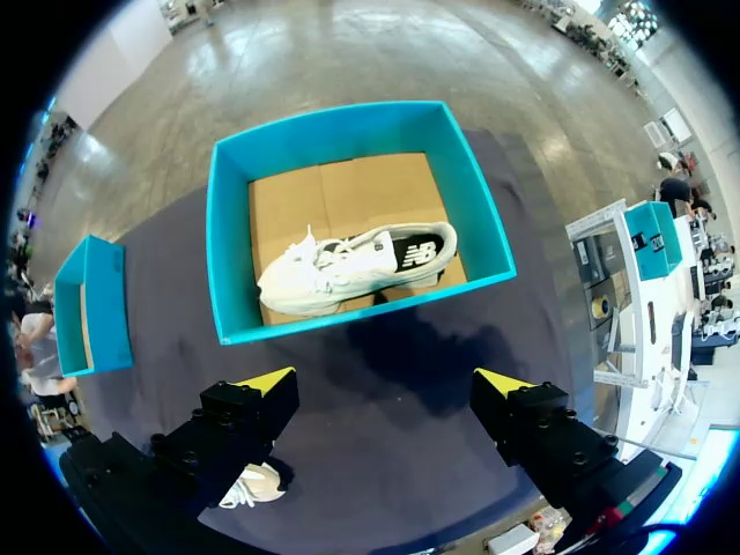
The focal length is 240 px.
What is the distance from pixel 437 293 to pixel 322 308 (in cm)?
16.0

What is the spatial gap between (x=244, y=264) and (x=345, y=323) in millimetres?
190

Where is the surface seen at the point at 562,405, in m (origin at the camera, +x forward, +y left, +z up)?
(0.065, -0.066, -0.045)

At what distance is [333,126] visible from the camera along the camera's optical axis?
1.040ft

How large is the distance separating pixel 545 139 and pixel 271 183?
7.394ft

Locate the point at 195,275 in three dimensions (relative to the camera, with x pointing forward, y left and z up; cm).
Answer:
(35.9, 36.1, 1.6)

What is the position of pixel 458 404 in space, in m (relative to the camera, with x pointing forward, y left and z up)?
(0.385, -0.129, -0.214)

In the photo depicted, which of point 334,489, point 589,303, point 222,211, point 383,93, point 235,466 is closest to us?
point 235,466

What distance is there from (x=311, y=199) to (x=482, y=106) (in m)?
1.917

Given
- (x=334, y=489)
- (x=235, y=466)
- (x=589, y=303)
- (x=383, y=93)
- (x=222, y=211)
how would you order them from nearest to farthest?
1. (x=235, y=466)
2. (x=222, y=211)
3. (x=334, y=489)
4. (x=589, y=303)
5. (x=383, y=93)

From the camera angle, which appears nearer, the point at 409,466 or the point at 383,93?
the point at 409,466

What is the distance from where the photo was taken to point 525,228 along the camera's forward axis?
44.7cm

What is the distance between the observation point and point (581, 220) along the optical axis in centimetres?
81.2

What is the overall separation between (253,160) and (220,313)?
26.6 centimetres

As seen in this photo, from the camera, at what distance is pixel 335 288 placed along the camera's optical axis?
303 mm

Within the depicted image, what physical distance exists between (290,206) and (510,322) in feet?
1.495

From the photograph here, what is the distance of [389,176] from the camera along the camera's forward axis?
0.421 metres

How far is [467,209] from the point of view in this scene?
1.145 ft

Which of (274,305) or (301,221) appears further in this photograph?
(301,221)

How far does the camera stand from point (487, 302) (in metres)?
0.414

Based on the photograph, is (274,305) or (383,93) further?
(383,93)

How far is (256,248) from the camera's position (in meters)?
0.378

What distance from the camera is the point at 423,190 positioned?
16.75 inches
